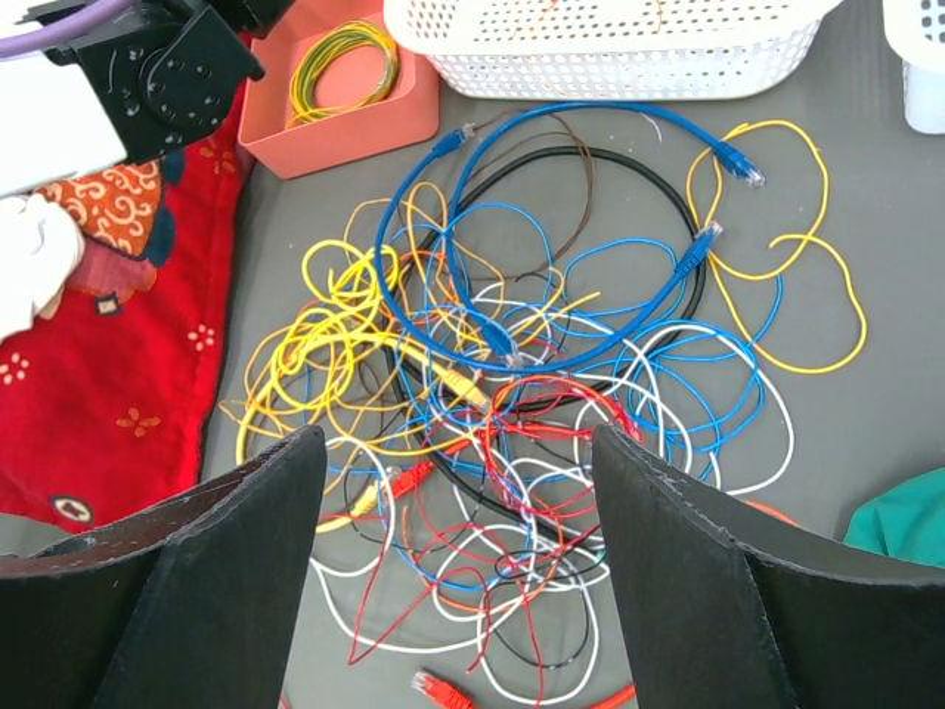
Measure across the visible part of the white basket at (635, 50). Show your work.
Real size ~ 28.6 cm
Edge pixels: (414, 50), (806, 50)
Size in the image = 806 - 414 = 392 px
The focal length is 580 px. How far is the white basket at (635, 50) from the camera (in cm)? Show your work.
Depth = focal length * real size / size in the image = 580 * 28.6 / 392 = 42.3 cm
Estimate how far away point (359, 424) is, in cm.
46.2
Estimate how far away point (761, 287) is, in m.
0.391
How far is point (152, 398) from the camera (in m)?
0.501
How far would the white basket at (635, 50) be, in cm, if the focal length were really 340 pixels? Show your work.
Depth = focal length * real size / size in the image = 340 * 28.6 / 392 = 24.8 cm
